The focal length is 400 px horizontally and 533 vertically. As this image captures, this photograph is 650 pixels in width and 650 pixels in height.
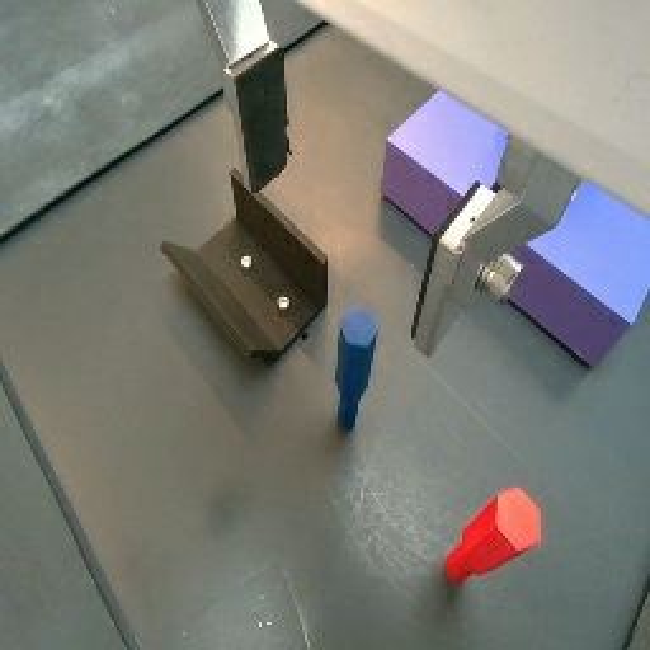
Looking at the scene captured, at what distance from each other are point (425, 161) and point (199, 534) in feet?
0.985

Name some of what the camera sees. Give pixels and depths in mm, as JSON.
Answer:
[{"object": "worktop", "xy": [153, 483], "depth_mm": 290}, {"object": "fixture", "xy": [250, 275], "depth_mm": 365}]

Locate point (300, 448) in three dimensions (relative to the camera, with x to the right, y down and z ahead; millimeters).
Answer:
(-13, 71, 302)

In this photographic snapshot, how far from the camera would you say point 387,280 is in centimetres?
37.1

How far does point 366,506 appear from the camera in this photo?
0.284 metres

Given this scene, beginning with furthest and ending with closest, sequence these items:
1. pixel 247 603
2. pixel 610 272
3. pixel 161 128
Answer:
pixel 161 128
pixel 610 272
pixel 247 603

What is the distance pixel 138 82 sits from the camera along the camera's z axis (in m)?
0.446

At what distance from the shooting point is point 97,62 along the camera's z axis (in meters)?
0.424

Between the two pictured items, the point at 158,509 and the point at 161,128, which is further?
the point at 161,128

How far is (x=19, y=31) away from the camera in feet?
1.271

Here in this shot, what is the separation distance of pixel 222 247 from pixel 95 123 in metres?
0.190

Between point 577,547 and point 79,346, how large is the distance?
405mm

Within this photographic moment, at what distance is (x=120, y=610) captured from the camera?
25.5 cm

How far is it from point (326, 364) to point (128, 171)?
0.937 feet

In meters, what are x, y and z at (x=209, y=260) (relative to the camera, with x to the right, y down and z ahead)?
(-0.102, -0.045, 0.373)

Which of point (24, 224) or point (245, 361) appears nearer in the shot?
point (245, 361)

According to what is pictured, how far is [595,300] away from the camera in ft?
0.976

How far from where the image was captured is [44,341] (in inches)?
13.46
